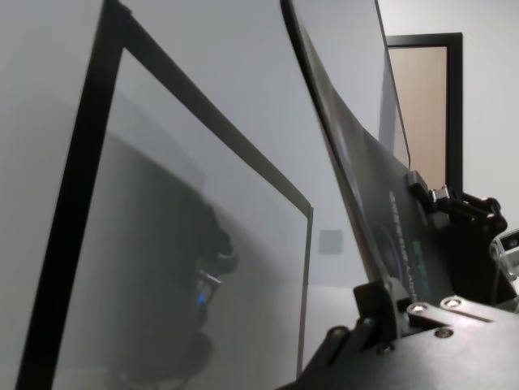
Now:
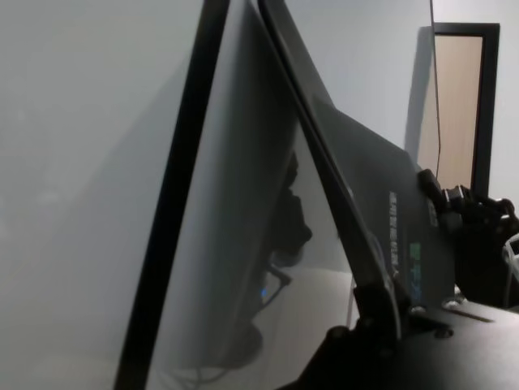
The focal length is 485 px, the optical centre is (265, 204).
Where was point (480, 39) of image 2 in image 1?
[444, 49]
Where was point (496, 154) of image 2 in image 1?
[468, 160]
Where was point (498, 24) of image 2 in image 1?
[460, 34]
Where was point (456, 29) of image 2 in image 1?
[420, 41]
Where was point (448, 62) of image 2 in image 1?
[414, 74]
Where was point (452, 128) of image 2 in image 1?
[424, 137]
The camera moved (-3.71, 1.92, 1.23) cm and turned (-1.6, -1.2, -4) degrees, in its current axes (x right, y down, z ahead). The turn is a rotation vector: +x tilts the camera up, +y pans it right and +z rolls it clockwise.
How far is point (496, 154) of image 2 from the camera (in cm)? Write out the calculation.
Match in image 1: (468, 160)
Lens distortion: small
Without the rotation = (468, 160) rotated by (1.6, 1.2, 4) degrees = (484, 161)
Parallax in x = 484 - 496 = -12 px
Pixels from centre = 484 - 265 = 219 px
Depth = (focal length · move right - pixels from centre · move ahead) / parallax = (485 · (-3.71) - 219 · 1.23) / (-12) = (-1799.35 - 269.37) / (-12) = -2068.72 / (-12) = 172.4 cm
